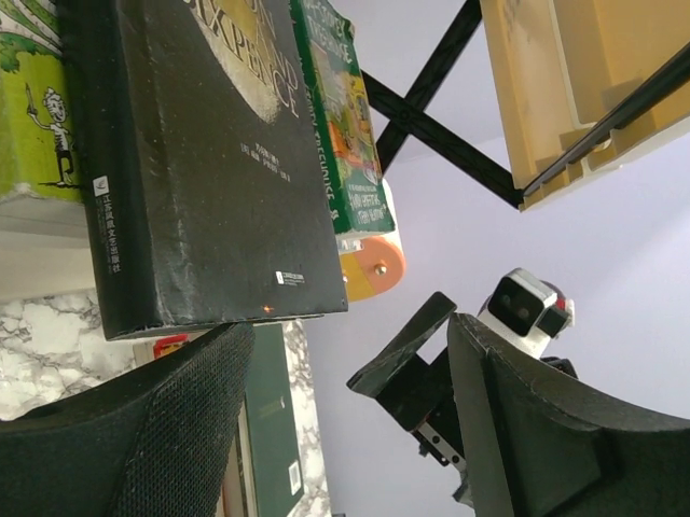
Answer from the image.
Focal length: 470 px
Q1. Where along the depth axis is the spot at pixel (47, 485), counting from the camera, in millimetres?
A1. 56 mm

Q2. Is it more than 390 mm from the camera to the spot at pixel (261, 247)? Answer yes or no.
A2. no

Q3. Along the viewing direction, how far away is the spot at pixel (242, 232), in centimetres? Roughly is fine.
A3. 15 cm

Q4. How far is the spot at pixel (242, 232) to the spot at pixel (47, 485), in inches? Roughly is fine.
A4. 4 in

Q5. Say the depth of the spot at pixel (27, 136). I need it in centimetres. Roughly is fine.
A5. 10 cm

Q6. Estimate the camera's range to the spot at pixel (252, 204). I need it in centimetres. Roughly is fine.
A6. 16 cm

